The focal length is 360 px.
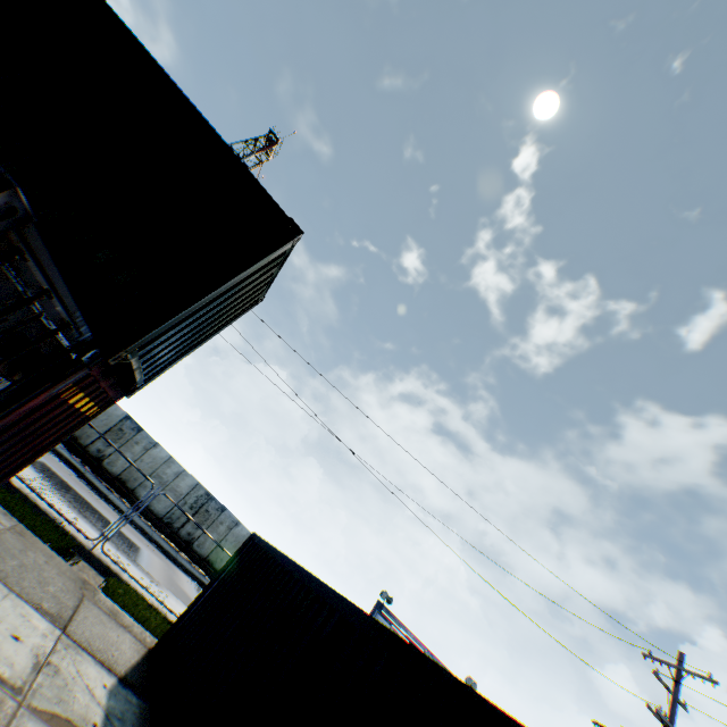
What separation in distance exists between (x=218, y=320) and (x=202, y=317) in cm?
93

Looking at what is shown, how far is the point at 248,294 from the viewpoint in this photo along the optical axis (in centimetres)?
609

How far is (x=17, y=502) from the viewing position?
8.99m

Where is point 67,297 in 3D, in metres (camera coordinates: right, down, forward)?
(-2.10, -0.47, 2.58)

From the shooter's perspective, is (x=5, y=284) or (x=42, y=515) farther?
(x=42, y=515)

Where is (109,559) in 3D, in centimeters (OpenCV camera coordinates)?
(-749, 578, 1072)

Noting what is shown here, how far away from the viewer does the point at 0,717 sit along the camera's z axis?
3793 millimetres

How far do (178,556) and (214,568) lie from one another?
300cm

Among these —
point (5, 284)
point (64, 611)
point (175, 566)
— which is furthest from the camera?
point (175, 566)

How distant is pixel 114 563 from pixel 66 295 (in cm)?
1160

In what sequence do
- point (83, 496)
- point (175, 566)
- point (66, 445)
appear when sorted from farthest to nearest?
point (66, 445) > point (175, 566) > point (83, 496)

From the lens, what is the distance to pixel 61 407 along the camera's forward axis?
13.7 feet

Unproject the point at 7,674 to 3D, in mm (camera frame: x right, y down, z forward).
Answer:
(-4236, 3696, 4324)

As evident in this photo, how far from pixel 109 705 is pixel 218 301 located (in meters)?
6.10

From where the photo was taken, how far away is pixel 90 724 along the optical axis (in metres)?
4.71

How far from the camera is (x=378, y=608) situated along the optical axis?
1062 inches

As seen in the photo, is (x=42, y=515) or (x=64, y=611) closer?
(x=64, y=611)

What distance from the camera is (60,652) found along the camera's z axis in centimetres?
543

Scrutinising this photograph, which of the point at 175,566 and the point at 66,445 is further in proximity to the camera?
the point at 66,445

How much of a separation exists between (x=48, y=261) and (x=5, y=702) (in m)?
5.12

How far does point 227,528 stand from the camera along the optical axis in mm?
23719

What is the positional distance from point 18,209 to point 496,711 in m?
4.19

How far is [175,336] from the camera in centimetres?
499
